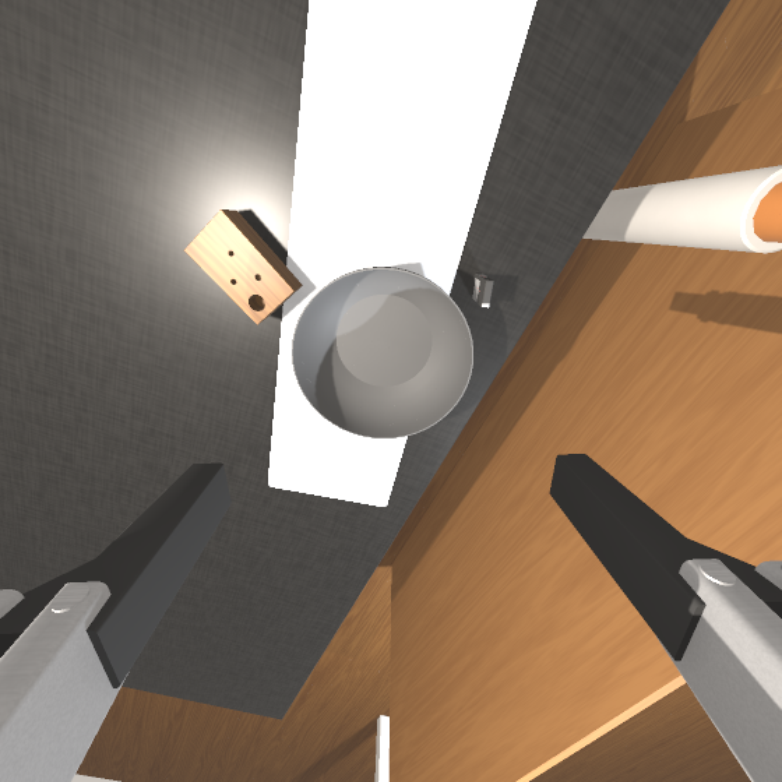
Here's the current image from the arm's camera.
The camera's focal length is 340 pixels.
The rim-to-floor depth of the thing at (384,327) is 74 mm.
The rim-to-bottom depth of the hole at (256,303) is 23 mm.
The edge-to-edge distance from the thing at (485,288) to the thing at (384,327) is 24 mm.
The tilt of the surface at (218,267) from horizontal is 0°.
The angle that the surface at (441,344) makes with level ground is 41°.
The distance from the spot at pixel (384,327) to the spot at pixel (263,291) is 156 mm.
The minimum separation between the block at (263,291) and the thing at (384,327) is 28 mm.
